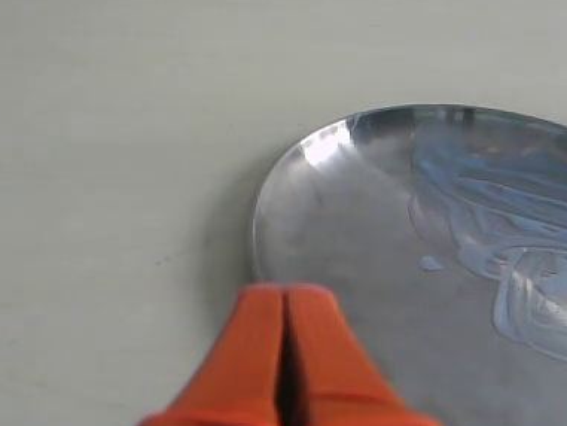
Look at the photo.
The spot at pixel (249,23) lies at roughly 60.0 cm from the camera.
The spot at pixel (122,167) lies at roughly 43.9 cm from the camera.
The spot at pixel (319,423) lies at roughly 8.1 cm from the camera.
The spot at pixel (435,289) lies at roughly 37.1 cm from the camera.
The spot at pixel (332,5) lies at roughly 63.3 cm from the camera.
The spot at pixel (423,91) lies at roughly 52.5 cm from the camera.
